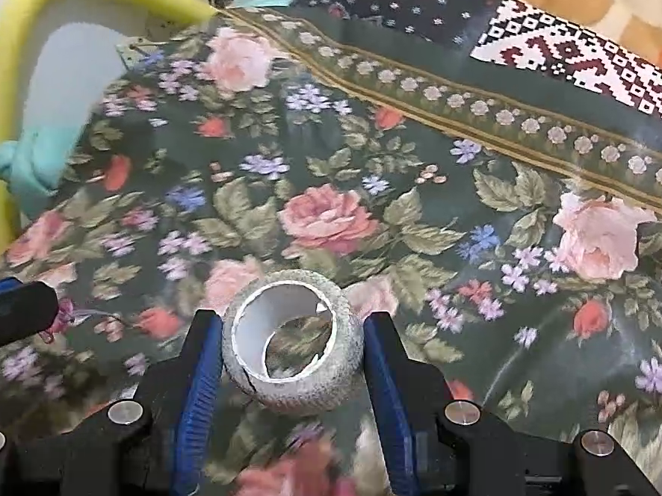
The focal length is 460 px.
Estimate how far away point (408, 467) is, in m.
0.067
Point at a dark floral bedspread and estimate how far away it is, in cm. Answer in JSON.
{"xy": [589, 266], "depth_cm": 20.9}
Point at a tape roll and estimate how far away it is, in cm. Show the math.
Position in the image: (285, 296)
Edge pixels: (292, 270), (292, 414)
Size in pixels = 414 − 270 = 144 px
True size ≈ 3.8 cm
Depth = focal length × true size / size in pixels = 460 × 3.8 / 144 = 12.1 cm
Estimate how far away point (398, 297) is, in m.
0.218
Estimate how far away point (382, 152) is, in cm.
29.7
